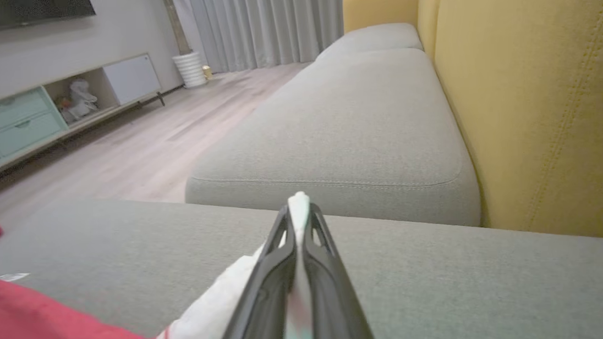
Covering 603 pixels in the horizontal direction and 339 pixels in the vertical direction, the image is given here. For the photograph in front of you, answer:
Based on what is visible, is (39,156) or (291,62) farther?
(291,62)

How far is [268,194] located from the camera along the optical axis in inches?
19.14

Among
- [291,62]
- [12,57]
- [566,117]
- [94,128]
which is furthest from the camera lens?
[291,62]

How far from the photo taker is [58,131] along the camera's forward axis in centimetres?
187.3

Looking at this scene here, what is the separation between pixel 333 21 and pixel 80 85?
2.681 metres

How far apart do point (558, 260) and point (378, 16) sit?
2574 millimetres

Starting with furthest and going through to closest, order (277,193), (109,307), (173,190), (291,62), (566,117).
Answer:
(291,62) → (173,190) → (277,193) → (566,117) → (109,307)

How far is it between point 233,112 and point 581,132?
2.081m

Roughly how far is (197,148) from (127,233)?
4.417ft

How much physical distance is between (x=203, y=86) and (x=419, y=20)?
244.9 cm

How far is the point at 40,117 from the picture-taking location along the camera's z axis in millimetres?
1775

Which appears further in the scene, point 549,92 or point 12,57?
point 12,57

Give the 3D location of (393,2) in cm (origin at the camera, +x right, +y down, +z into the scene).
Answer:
(73.6, -134.4, 227.3)

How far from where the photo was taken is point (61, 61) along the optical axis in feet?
7.252

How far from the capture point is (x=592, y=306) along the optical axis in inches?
7.01

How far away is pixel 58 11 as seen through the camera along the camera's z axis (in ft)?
6.920

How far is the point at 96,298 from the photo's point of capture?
249mm

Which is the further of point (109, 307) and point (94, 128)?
point (94, 128)

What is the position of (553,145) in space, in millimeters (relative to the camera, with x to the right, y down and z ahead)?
(283, -27, 302)

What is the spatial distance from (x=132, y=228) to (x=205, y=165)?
0.755 ft

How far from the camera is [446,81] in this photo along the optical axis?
825mm

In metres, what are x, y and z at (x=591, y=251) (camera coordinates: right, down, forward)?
(0.257, 0.072, 0.227)

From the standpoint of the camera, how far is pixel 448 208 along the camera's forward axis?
0.410 metres
